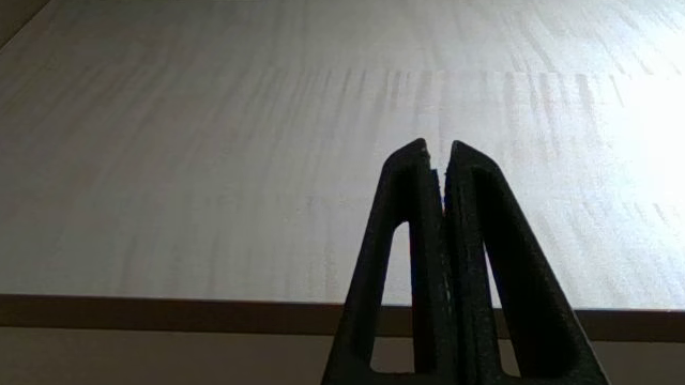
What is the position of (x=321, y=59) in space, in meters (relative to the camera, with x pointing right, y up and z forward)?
(-0.013, 0.087, 0.455)

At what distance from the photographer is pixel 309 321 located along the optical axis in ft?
0.96

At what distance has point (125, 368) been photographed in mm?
314

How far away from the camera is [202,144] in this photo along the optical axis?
1.248 ft

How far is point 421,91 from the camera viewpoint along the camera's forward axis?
0.42 m

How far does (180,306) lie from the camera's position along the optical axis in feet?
0.96

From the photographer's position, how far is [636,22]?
50.0 cm

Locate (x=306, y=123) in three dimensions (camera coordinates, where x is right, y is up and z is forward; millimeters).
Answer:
(-20, 39, 393)

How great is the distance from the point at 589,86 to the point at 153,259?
28.0 cm

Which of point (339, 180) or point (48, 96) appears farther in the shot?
point (48, 96)

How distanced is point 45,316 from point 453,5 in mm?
365

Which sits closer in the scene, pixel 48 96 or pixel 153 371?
pixel 153 371

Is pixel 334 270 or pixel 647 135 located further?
pixel 647 135

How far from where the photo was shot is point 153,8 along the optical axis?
522 millimetres

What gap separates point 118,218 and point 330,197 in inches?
3.96

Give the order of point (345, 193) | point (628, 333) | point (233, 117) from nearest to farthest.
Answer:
point (628, 333)
point (345, 193)
point (233, 117)

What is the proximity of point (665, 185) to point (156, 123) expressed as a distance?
0.28 m

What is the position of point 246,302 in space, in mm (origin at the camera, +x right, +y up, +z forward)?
(-39, -45, 290)

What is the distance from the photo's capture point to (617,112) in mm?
400

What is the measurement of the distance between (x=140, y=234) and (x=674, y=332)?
0.781 ft

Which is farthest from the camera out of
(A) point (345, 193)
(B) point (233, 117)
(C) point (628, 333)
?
(B) point (233, 117)

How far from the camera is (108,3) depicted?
1.739ft

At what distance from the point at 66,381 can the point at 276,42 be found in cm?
25.6
